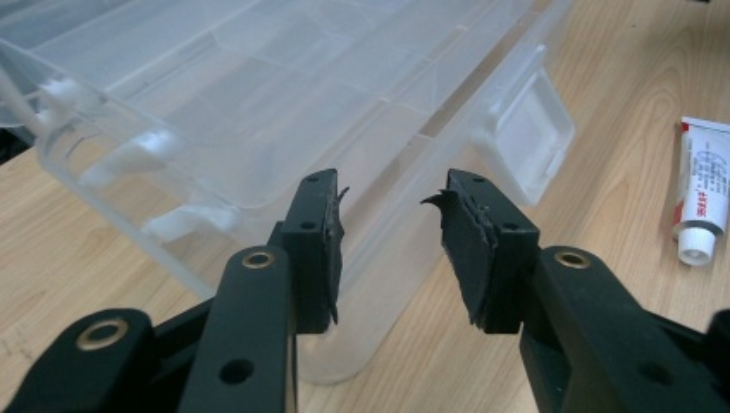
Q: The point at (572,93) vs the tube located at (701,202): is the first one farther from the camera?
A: Yes.
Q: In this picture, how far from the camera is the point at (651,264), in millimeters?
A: Somewhere near 212 mm.
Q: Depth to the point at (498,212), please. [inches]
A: About 3.3 in from the camera.
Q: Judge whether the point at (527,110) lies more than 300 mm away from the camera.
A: No.
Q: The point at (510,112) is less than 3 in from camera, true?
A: No.
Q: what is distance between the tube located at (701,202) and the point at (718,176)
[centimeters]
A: That's roughly 3.0 cm.
